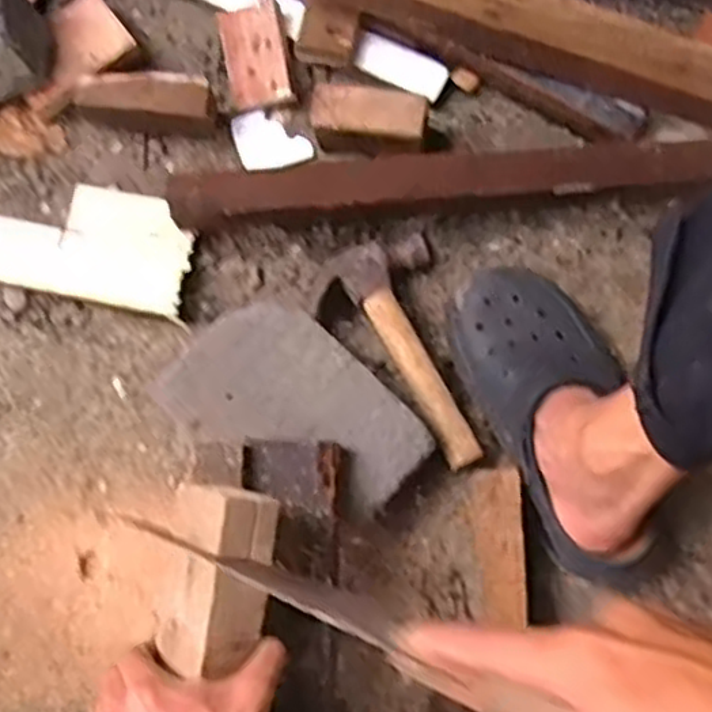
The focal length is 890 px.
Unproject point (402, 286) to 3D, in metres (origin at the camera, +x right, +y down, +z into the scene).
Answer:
(0.043, -0.064, 0.816)

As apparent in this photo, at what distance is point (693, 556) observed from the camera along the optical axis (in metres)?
0.741

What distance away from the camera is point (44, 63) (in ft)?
2.559

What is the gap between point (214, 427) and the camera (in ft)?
2.256

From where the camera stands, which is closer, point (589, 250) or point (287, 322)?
point (287, 322)

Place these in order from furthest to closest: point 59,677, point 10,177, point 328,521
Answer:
point 10,177
point 59,677
point 328,521

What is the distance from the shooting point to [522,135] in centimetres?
81.5

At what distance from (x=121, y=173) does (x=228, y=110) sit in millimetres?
114

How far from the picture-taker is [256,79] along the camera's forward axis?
0.803 metres

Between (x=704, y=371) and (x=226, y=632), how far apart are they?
324 mm

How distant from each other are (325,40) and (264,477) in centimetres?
39.0

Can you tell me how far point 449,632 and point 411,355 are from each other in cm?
39.5

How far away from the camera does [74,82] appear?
795mm

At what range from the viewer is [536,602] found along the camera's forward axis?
2.410ft

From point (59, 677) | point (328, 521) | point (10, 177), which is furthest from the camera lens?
point (10, 177)

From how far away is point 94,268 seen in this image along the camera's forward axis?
781 mm

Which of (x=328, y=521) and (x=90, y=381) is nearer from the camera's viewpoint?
(x=328, y=521)

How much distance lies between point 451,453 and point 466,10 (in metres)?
0.363

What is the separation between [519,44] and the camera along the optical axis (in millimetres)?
739

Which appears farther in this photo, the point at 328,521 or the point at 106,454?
the point at 106,454

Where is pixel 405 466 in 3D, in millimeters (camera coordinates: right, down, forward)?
(38, 85, 684)

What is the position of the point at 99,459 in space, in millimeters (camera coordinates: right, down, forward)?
(-218, 88, 762)

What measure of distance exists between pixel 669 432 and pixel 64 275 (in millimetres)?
517
